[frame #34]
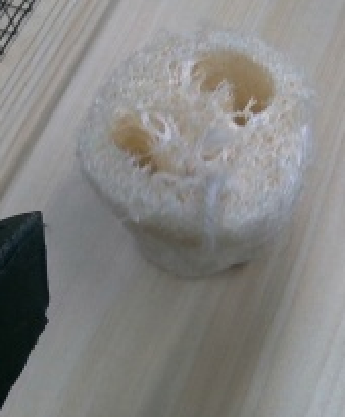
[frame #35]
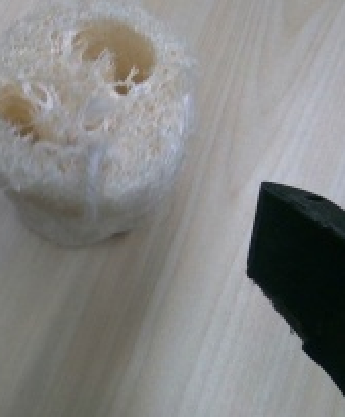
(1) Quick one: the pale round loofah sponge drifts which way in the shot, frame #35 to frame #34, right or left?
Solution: right
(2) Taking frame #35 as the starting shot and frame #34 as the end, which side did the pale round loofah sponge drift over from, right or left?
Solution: left
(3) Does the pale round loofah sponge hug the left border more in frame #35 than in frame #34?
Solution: yes
